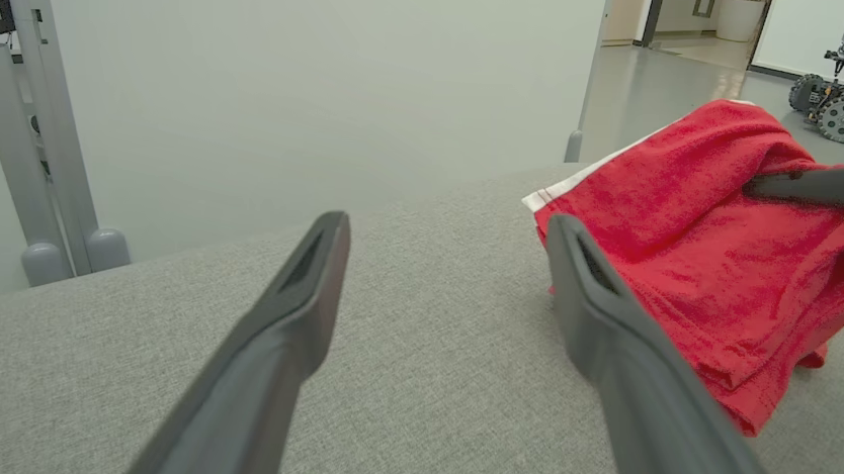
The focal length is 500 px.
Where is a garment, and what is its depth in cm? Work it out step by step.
Position in the image: (727, 260)
Endpoints: (640, 140), (840, 329)
Apparent span = sqrt((840 - 640)**2 + (329 - 140)**2) = 275 px
Actual span ~ 13.6 cm
Distance from the camera = focal length * actual span / apparent span = 500 * 13.6 / 275 = 24.7 cm
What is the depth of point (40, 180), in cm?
54.8
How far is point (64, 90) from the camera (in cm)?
52.9
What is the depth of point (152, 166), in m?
0.616
